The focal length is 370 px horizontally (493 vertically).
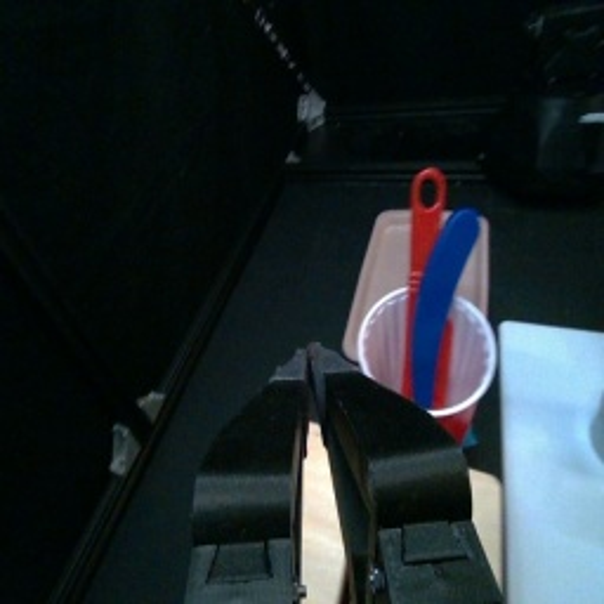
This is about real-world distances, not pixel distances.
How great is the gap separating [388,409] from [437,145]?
22.57 inches

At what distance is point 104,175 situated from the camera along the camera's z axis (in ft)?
1.150

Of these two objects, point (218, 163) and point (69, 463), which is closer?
point (69, 463)

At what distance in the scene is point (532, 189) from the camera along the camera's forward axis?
47.5 centimetres

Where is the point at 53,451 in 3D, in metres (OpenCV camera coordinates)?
(-0.221, 0.099, 0.324)

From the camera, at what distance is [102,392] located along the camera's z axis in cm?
36.0

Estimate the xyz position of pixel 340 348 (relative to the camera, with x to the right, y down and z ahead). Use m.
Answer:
(0.044, 0.038, 0.419)

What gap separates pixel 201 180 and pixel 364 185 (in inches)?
10.08

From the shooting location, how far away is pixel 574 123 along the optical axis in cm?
44.7

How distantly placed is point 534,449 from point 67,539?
423 mm

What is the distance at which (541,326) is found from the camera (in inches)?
14.78

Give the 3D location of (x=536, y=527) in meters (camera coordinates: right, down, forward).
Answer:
(0.181, 0.130, 0.281)

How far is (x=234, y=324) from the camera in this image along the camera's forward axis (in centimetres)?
47.7

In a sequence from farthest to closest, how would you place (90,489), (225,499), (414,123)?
(414,123) → (90,489) → (225,499)

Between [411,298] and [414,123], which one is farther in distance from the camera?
[414,123]

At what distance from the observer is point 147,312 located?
40.7cm

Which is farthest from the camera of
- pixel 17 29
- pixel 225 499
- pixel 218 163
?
pixel 218 163

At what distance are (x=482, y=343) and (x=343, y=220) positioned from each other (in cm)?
31.4

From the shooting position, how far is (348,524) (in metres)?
0.105

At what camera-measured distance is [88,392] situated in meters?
0.351

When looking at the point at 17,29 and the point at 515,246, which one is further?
the point at 515,246

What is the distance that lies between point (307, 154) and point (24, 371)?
492mm

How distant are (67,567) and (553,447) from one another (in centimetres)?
43.9
